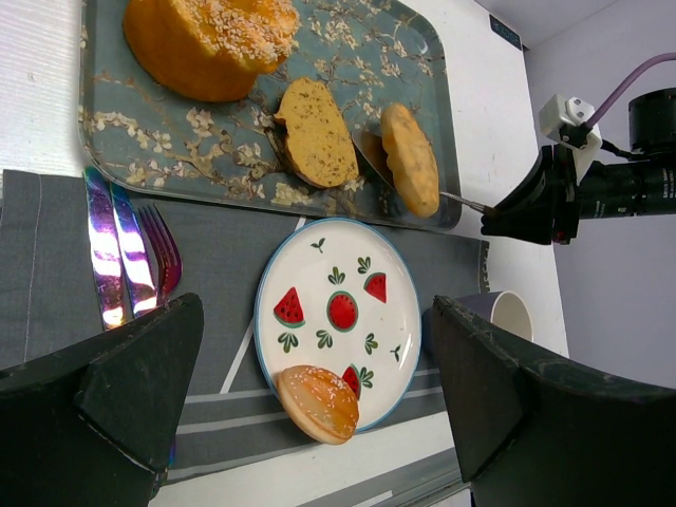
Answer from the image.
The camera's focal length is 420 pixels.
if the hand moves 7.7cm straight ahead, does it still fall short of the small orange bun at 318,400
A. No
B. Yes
A
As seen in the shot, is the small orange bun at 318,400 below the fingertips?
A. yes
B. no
A
